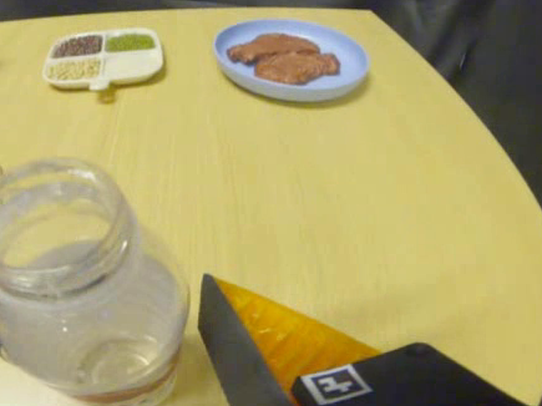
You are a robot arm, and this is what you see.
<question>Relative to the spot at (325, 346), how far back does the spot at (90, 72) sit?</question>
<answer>by 30.1 cm</answer>
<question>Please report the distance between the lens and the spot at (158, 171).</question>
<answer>I'd estimate 35.3 cm.</answer>
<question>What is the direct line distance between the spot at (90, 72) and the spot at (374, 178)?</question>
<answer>~34.4 cm</answer>
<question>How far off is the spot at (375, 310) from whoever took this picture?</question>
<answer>Looks like 28.8 cm.</answer>
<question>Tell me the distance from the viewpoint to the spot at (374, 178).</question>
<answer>37.4 cm or so.</answer>
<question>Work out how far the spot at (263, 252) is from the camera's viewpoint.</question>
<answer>31.2 cm, roughly.</answer>
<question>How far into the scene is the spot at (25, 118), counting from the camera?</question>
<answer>It's roughly 37.5 cm from the lens.</answer>
